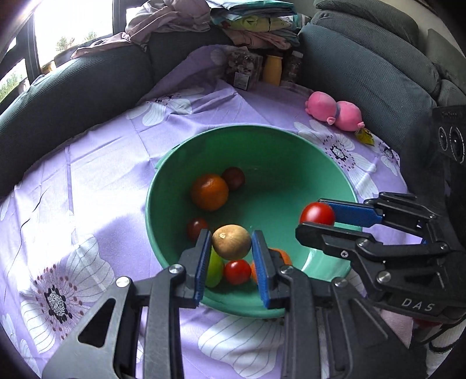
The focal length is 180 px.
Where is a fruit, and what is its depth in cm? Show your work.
Position in the image: (209, 190)
Edges: (196, 205), (223, 179)
Size in pixels = √((223 − 196)² + (205 − 179)²) = 37 px
Actual size ≈ 4.4 cm
Distance from the camera = focal length × actual size ÷ size in pixels = 180 × 4.4 ÷ 37 = 21.4 cm
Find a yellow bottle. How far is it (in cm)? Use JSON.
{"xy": [272, 68], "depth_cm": 51.9}
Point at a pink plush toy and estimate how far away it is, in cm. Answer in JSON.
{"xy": [321, 105], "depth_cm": 39.6}
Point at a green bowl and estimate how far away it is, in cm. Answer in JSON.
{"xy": [288, 174], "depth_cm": 23.3}
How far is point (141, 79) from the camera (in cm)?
37.7
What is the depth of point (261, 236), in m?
0.109
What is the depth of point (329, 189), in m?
0.191
